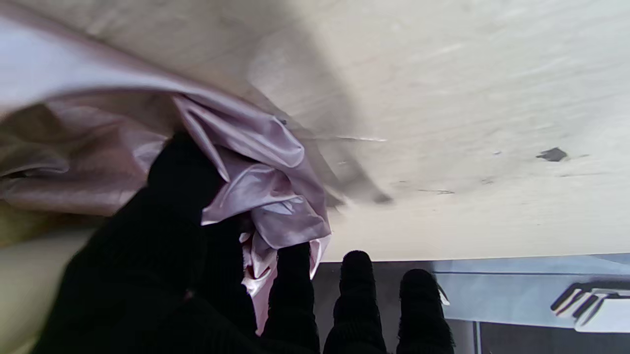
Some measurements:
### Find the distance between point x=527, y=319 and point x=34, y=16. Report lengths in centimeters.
47.1

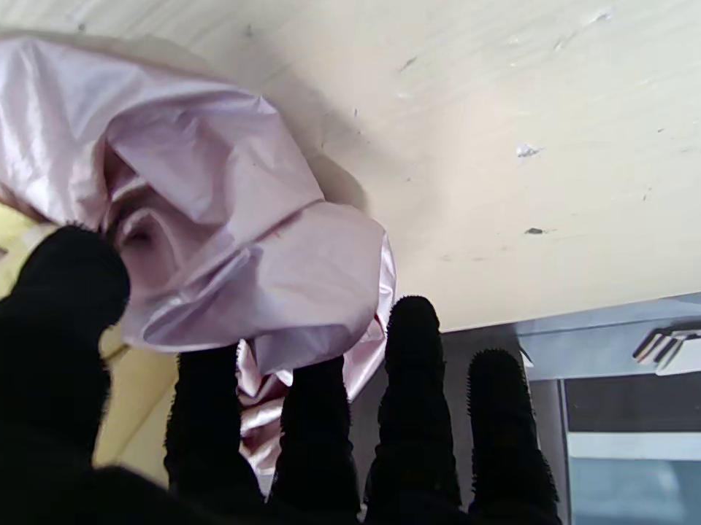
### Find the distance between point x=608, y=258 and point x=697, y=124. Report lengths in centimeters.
17.0

